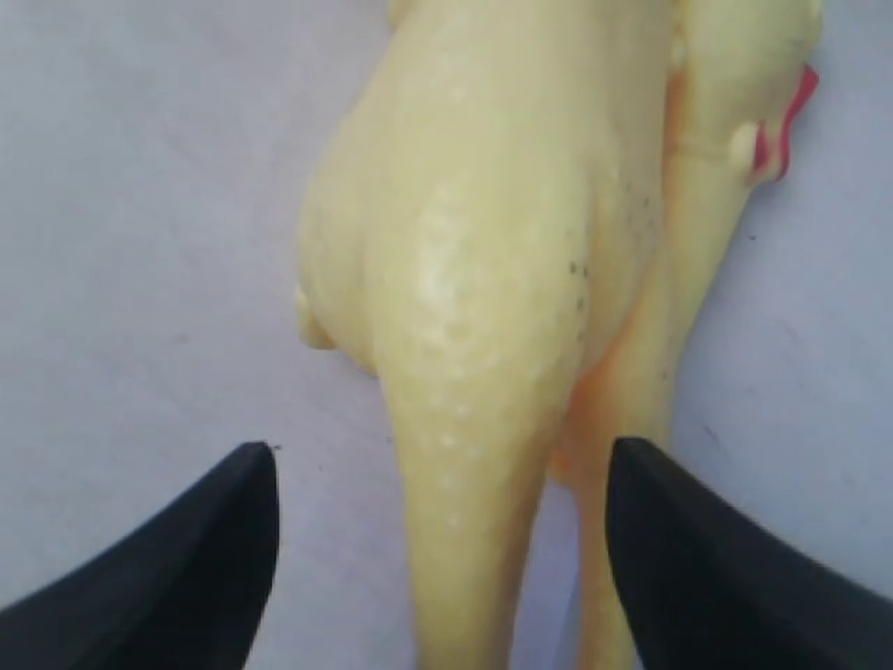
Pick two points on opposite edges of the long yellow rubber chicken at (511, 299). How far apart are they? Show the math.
Real size ~ 9.0 cm
Opposite edges: (299, 232), (679, 353)
Apparent size = sqrt((679 - 299)**2 + (353 - 232)**2) = 399 px
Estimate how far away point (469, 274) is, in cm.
10.3
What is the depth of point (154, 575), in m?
0.077
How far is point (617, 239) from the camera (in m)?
0.120
